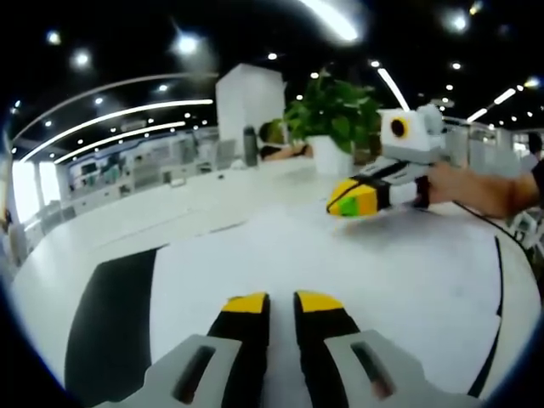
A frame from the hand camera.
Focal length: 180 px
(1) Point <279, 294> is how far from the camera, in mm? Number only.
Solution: 127
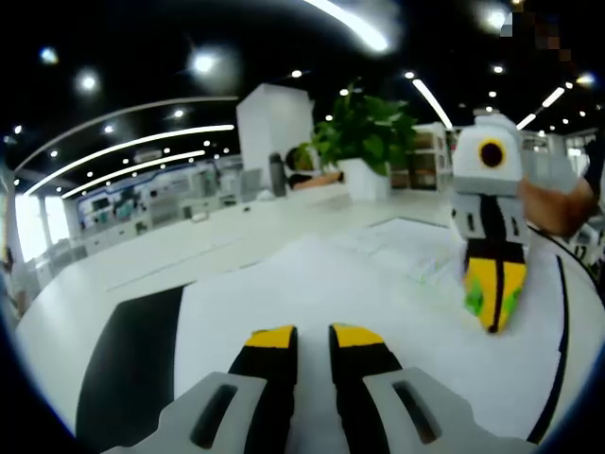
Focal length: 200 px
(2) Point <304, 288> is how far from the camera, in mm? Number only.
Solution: 182
